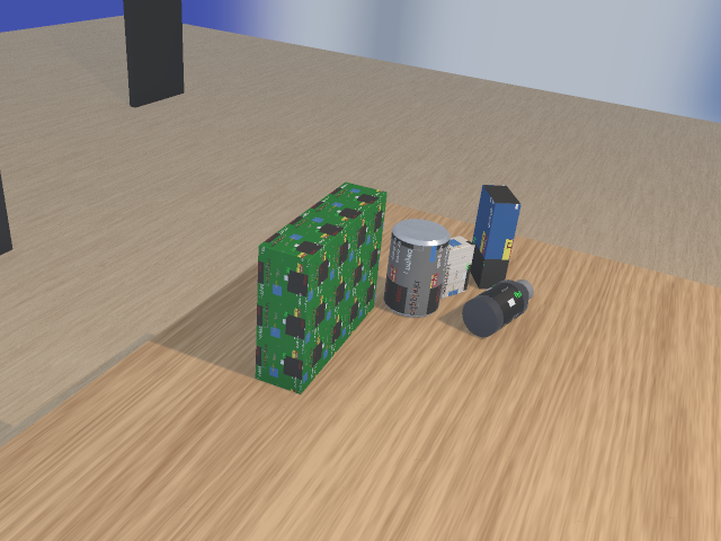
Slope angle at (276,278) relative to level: 90°
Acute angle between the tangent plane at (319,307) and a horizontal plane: 90°
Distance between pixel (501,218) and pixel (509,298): 12 centimetres
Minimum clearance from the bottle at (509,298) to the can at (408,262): 4 centimetres
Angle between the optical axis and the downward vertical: 62°
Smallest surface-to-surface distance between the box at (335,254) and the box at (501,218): 17 centimetres
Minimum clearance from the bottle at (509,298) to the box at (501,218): 3 centimetres
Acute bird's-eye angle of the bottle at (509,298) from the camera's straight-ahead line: 39°
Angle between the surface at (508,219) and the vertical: 0°
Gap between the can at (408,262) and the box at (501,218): 8 centimetres
